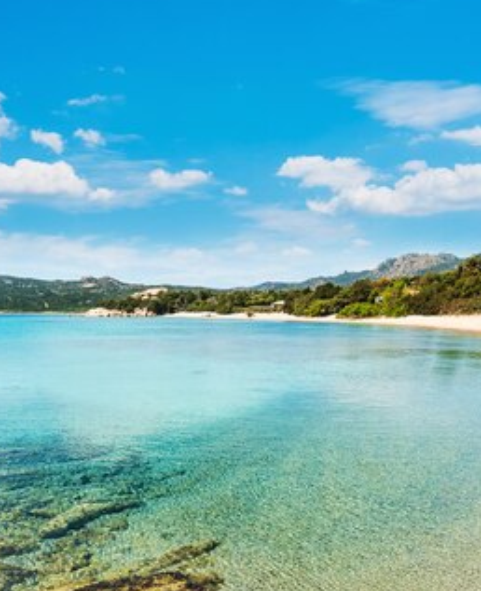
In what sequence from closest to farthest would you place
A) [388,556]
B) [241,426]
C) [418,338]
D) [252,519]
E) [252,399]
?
[388,556]
[252,519]
[241,426]
[252,399]
[418,338]

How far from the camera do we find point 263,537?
1005 centimetres

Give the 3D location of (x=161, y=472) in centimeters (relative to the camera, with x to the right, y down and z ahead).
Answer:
(-182, 408, 1426)

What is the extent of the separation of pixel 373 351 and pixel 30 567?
134ft

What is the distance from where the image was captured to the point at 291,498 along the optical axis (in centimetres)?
1205

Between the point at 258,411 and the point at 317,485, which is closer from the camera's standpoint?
the point at 317,485

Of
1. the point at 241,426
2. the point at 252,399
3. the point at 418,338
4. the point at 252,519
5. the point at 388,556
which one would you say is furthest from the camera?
the point at 418,338

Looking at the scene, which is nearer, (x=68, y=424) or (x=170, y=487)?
(x=170, y=487)

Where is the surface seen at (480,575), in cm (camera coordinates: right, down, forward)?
(325, 378, 844)

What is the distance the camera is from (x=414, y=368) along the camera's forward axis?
115 feet

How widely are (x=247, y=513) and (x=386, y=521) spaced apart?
8.13 ft

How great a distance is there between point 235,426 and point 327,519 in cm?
896

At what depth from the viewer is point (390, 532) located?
33.3 feet

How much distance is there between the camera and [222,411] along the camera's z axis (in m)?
22.3

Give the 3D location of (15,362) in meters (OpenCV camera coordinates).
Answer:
(-15.76, 4.69, 42.96)

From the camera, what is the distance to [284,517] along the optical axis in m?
11.0

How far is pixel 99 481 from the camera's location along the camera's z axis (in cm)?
1359

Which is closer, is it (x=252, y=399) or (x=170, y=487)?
(x=170, y=487)

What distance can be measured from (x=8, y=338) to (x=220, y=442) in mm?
62863

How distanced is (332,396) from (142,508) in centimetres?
1488

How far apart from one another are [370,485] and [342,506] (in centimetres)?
148

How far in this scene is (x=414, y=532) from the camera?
10.1 m

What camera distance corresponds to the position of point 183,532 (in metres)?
10.4
